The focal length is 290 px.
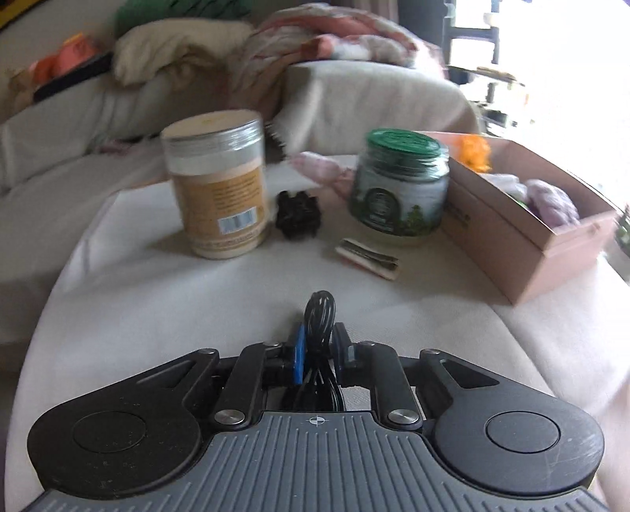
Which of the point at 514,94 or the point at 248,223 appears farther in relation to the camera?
the point at 514,94

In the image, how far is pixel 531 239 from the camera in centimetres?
16.5

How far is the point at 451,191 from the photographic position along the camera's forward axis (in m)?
0.237

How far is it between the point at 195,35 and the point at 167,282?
810mm

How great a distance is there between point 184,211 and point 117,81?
2.851 ft

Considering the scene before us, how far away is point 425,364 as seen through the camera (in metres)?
0.084

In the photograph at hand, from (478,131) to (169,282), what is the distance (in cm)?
45.9

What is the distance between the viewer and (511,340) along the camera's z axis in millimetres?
166

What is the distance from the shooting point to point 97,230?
261 mm

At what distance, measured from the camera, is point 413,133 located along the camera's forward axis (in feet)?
0.772

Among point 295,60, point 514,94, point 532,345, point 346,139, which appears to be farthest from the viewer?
point 514,94

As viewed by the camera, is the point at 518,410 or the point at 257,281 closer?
the point at 518,410

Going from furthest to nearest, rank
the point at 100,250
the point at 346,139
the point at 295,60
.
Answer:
the point at 295,60 → the point at 346,139 → the point at 100,250

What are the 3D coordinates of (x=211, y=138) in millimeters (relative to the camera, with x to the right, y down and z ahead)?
(-68, -79, 173)

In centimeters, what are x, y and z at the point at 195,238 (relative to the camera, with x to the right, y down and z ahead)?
(-9.5, -1.6, 21.9)

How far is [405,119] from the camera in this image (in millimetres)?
374

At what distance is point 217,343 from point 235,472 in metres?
0.134

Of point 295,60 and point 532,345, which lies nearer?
point 532,345

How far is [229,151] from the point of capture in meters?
0.183

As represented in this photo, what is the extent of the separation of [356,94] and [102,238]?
0.354 meters

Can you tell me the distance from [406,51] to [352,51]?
11.0 cm

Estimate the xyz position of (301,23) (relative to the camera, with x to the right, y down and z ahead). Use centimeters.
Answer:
(-3.0, -50.4, 48.1)

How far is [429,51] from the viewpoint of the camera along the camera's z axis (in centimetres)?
50.4
